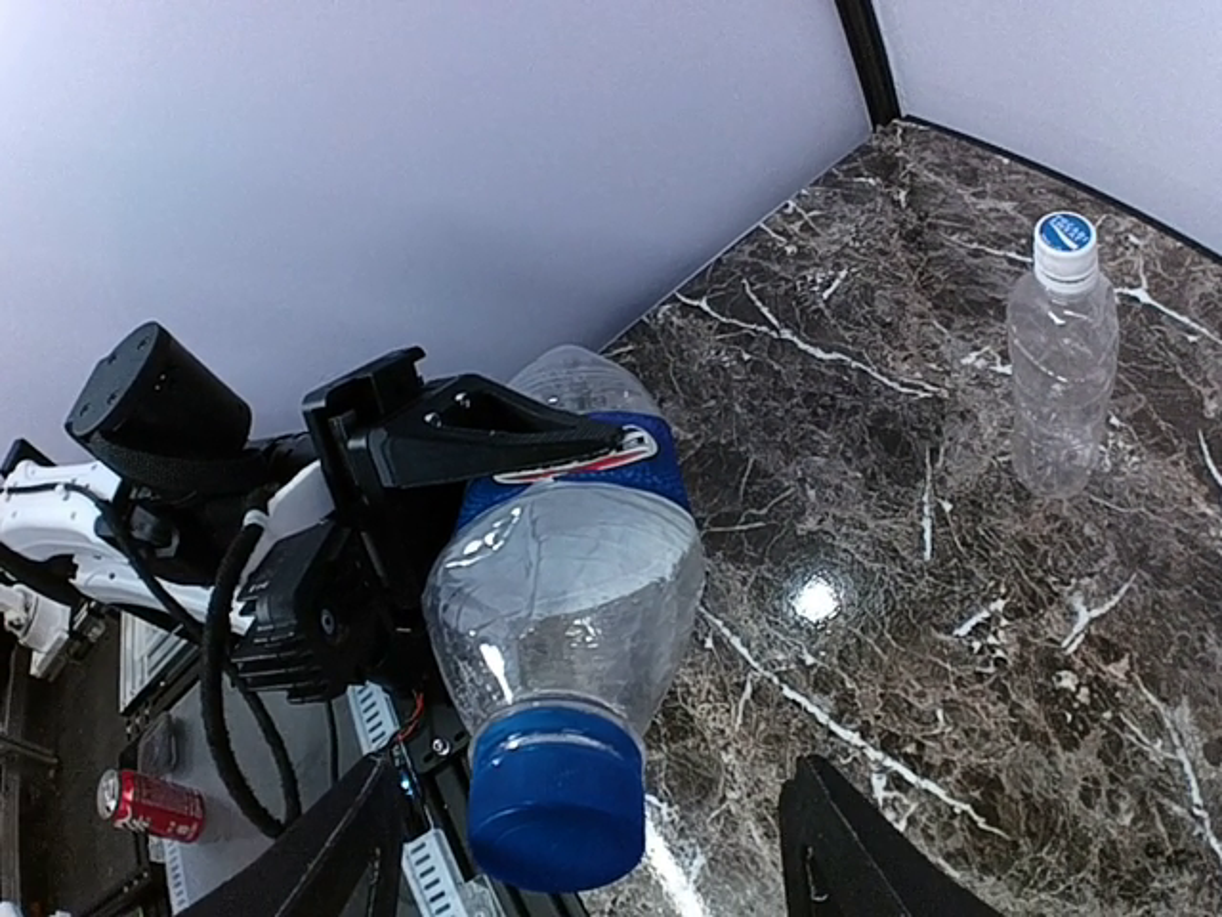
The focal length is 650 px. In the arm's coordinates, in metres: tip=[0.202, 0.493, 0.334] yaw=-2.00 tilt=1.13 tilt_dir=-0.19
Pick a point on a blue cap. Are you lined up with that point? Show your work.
Blue cap: at (558, 772)
Spot straight below the gripper: (595, 792)
Gap right in the image ≈ -0.003 m
Gap up in the image ≈ 0.003 m
Image right, in the arm's axes = (cos(yaw), sin(yaw)) = (cos(-2.00), sin(-2.00)) = (-0.416, -0.909)
Image up, in the arm's axes = (-sin(yaw), cos(yaw)) = (0.909, -0.416)
Move = gap right × image right + gap up × image up = -0.003 × (-0.416, -0.909) + 0.003 × (0.909, -0.416) = (0.004, 0.001) m
New position = tip + move = (0.202, 0.493) + (0.004, 0.001) = (0.206, 0.494) m
Distance to move = √(0.004² + 0.001²) = 0.004 m
Lined up (within 0.02 m)? 0.004 < 0.02, so yes
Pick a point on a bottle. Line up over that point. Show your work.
Bottle: at (562, 593)
Spot straight below the gripper: (595, 792)
Gap right in the image ≈ -0.016 m
Gap up in the image ≈ 0.045 m
Image right, in the arm's axes = (cos(yaw), sin(yaw)) = (cos(-2.00), sin(-2.00)) = (-0.416, -0.909)
Image up, in the arm's axes = (-sin(yaw), cos(yaw)) = (0.909, -0.416)
Move = gap right × image right + gap up × image up = -0.016 × (-0.416, -0.909) + 0.045 × (0.909, -0.416) = (0.048, -0.004) m
New position = tip + move = (0.202, 0.493) + (0.048, -0.004) = (0.250, 0.489) m
Distance to move = √(0.048² + (-0.004)²) = 0.048 m
Lined up before moving (within 0.02 m)? 0.048 ≥ 0.02, so no
